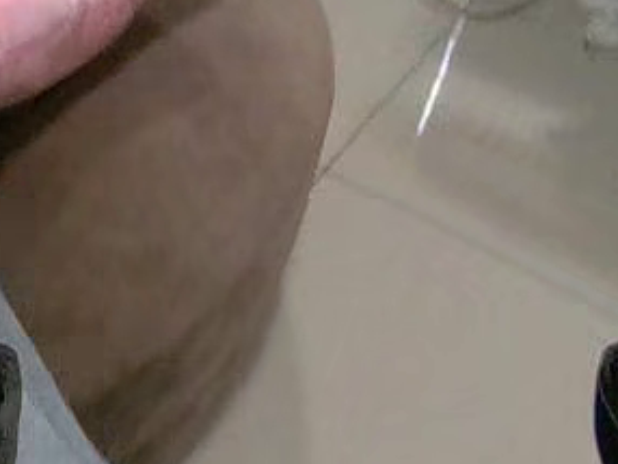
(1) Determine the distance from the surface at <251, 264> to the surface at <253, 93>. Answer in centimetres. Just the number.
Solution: 14.0
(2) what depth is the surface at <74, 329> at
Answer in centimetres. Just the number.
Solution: 53.6
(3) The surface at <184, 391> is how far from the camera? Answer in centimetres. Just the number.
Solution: 67.0
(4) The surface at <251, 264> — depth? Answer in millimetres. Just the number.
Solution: 652
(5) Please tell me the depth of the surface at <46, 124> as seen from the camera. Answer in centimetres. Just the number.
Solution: 59.6
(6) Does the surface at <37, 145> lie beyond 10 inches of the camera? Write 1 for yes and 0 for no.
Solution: 1
